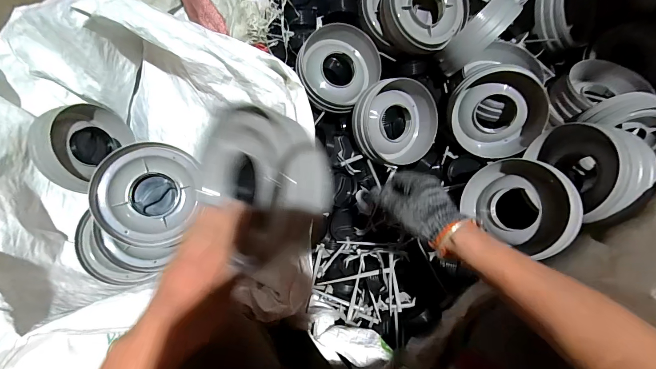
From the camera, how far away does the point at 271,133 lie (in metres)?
0.284

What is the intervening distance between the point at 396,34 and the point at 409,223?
1.315 ft

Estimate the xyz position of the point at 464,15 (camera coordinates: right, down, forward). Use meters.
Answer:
(0.259, -0.320, 0.604)

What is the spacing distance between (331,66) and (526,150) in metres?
0.402

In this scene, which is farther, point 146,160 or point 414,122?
point 414,122

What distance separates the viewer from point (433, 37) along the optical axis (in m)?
0.595

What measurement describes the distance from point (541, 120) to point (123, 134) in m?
0.822

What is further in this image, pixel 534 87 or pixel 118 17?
pixel 534 87

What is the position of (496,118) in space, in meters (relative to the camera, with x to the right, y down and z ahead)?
(0.330, -0.129, 0.624)

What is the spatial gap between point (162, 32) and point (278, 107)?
0.195 meters

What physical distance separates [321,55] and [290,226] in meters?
0.467

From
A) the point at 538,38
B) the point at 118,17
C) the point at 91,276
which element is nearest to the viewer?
the point at 118,17

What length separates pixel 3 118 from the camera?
0.503 metres

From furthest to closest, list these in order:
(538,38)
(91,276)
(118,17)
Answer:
1. (538,38)
2. (91,276)
3. (118,17)

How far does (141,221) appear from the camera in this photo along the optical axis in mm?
482

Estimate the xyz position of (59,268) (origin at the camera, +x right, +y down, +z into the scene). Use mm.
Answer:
(-444, 140, 527)

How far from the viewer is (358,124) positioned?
575mm

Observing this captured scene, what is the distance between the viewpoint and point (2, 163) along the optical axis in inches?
19.27

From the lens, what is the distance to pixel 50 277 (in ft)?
1.657

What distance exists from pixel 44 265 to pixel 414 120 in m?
0.689

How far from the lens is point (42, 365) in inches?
22.04

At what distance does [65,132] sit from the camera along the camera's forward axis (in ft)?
1.875

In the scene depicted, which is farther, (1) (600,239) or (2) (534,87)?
(2) (534,87)
